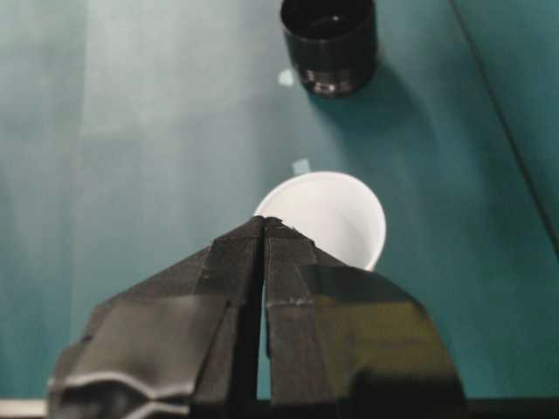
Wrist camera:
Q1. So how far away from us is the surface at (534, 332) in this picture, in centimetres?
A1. Estimated at 33.2 centimetres.

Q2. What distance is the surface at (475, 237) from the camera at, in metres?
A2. I'd say 0.366 metres.

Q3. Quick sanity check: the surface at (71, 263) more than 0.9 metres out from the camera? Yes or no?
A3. no

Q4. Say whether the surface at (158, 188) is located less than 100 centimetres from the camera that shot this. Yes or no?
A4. yes

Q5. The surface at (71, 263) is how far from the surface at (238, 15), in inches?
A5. 10.8 inches

